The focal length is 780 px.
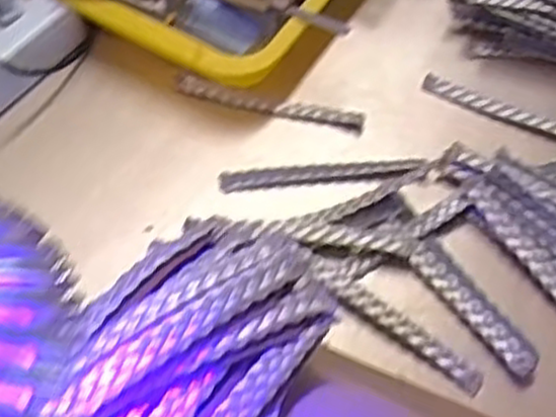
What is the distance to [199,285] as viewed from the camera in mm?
315

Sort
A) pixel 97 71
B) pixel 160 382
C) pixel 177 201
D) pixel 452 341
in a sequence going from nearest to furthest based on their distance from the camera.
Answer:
pixel 160 382
pixel 452 341
pixel 177 201
pixel 97 71

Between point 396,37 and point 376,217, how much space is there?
0.166 meters

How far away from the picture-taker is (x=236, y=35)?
602mm

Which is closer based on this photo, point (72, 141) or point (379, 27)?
point (72, 141)

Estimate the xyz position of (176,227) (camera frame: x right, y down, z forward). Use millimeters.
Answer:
(-63, 11, 491)

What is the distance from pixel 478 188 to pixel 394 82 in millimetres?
111

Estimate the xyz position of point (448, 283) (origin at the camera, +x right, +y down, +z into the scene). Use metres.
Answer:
(0.100, 0.043, 0.469)

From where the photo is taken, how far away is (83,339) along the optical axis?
0.312 m

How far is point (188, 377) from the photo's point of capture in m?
0.296

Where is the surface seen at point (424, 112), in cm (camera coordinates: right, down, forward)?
(10.5, -6.9, 55.4)

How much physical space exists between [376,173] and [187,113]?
139 mm

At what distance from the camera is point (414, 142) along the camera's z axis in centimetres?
53.3

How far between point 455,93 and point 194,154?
191 millimetres

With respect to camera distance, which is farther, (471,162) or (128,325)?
(471,162)

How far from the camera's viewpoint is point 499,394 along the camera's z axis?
437 mm

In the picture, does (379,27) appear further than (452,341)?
Yes

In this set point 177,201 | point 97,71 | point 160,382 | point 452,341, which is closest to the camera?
point 160,382

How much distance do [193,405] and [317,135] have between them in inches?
10.71

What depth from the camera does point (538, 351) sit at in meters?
0.452

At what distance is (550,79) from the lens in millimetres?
563

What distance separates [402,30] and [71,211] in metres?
0.277

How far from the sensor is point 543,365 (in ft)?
1.475
